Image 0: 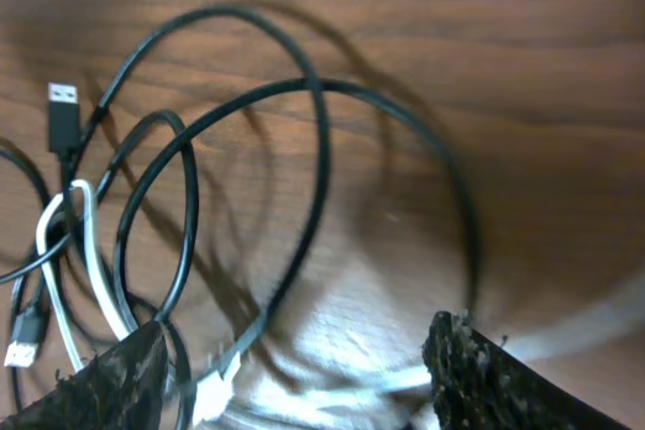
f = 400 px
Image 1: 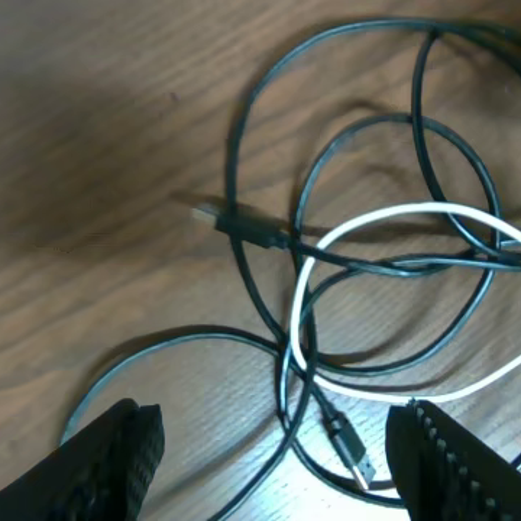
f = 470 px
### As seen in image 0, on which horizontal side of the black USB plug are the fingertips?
right

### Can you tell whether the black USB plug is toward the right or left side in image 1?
right

